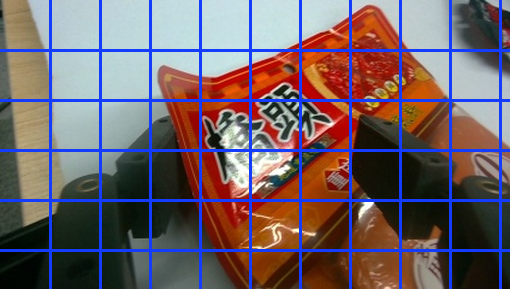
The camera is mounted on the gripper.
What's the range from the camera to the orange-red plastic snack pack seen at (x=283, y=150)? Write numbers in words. One hundred sixteen millimetres
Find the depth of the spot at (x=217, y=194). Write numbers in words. Ninety-seven millimetres
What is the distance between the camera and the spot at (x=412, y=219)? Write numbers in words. Seventy-three millimetres
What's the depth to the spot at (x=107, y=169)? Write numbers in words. Ninety-nine millimetres
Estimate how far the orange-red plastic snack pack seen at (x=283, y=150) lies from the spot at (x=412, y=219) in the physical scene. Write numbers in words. Fifty-seven millimetres
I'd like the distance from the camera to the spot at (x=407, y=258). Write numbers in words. Ninety-three millimetres
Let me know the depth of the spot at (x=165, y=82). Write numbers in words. One hundred nineteen millimetres
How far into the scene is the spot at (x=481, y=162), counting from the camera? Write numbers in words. One hundred thirty millimetres
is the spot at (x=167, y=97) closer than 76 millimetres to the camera No
